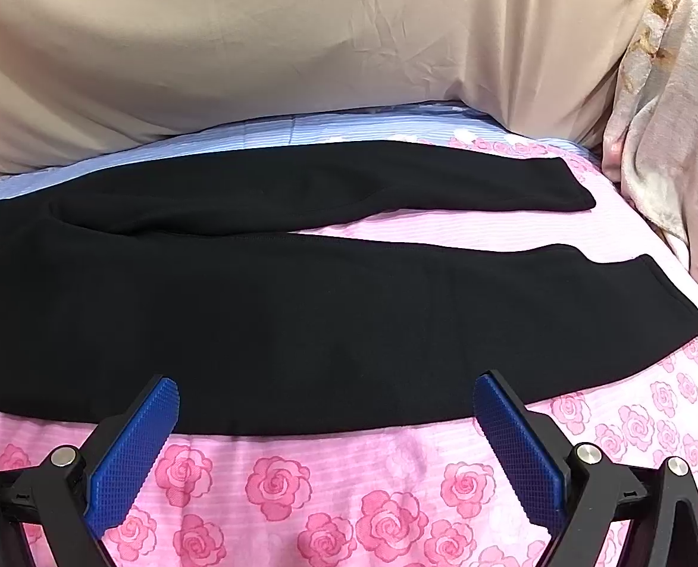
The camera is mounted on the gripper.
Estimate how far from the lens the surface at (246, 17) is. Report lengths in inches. 12.6 in
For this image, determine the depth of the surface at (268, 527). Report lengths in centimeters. 15.8 cm
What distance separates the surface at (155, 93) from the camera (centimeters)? 38.2 cm
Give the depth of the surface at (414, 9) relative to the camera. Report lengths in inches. 13.9 in
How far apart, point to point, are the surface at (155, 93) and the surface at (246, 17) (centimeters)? 15.9 cm
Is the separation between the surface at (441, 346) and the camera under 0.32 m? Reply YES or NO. YES
